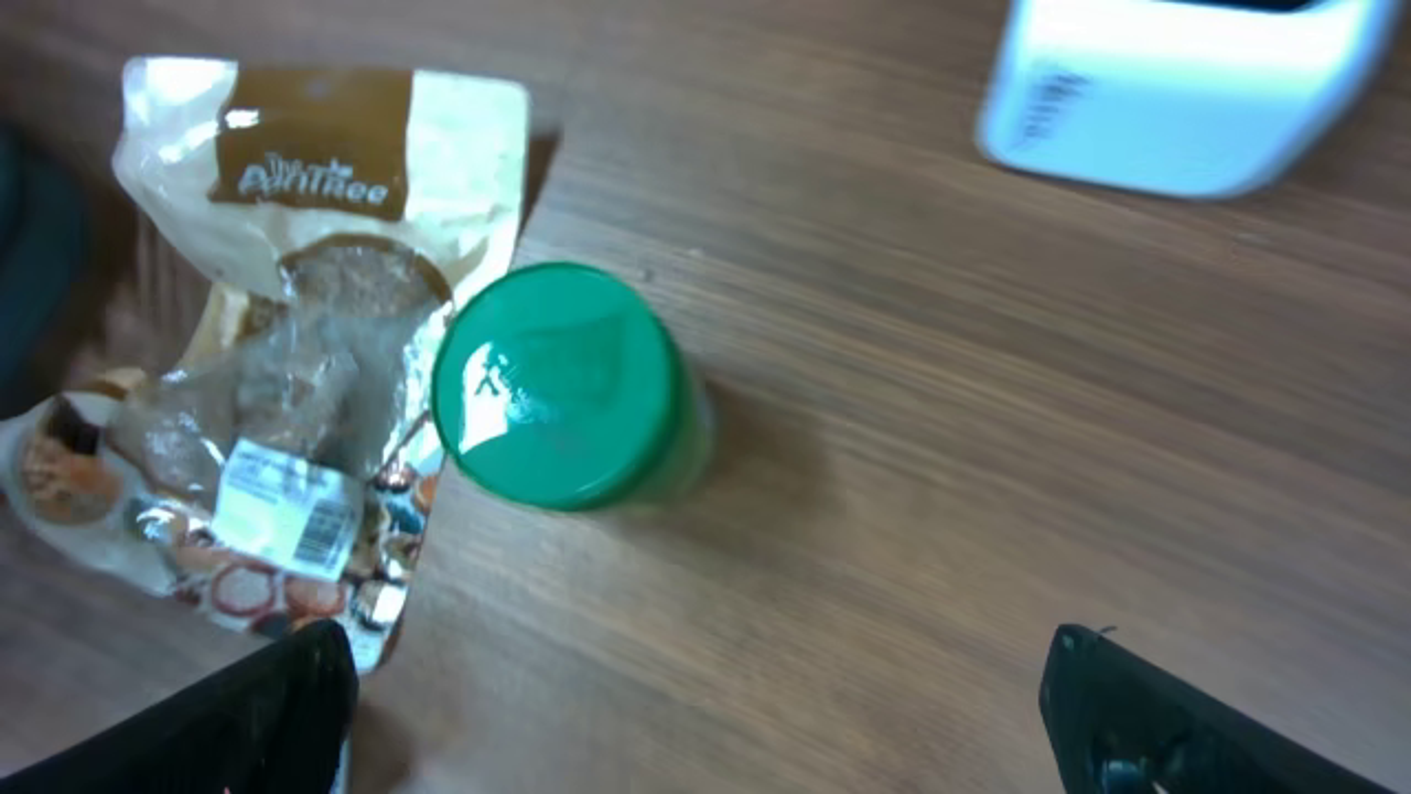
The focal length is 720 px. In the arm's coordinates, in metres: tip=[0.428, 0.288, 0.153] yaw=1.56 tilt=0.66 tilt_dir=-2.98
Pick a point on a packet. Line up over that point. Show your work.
Packet: at (228, 477)
Where the gripper would land: (760, 595)
Error right in the image ≈ -0.185 m
Error up in the image ≈ 0.039 m
Image right, in the arm's axes = (cos(yaw), sin(yaw)) = (cos(1.56), sin(1.56)) = (0.011, 1.000)
Image up, in the arm's axes = (-sin(yaw), cos(yaw)) = (-1.000, 0.011)
Move = error right * image right + error up * image up = -0.185 * (0.011, 1.000) + 0.039 * (-1.000, 0.011) = (-0.041, -0.185) m
Target = tip + move = (0.428, 0.288) + (-0.041, -0.185) = (0.387, 0.103) m
Length of the move = sqrt((-0.041)^2 + (-0.185)^2) = 0.189 m
Already lined up (within 0.02 m)? 0.189 >= 0.02, so no
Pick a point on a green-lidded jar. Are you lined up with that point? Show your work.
Green-lidded jar: at (569, 409)
Where the gripper would land: (760, 595)
Error right in the image ≈ -0.044 m
Error up in the image ≈ 0.050 m
Image right, in the arm's axes = (cos(yaw), sin(yaw)) = (cos(1.56), sin(1.56)) = (0.011, 1.000)
Image up, in the arm's axes = (-sin(yaw), cos(yaw)) = (-1.000, 0.011)
Move = error right * image right + error up * image up = -0.044 * (0.011, 1.000) + 0.050 * (-1.000, 0.011) = (-0.050, -0.043) m
Target = tip + move = (0.428, 0.288) + (-0.050, -0.043) = (0.378, 0.245) m
Length of the move = sqrt((-0.050)^2 + (-0.043)^2) = 0.066 m
Lined up (within 0.02 m)? 0.066 >= 0.02, so no
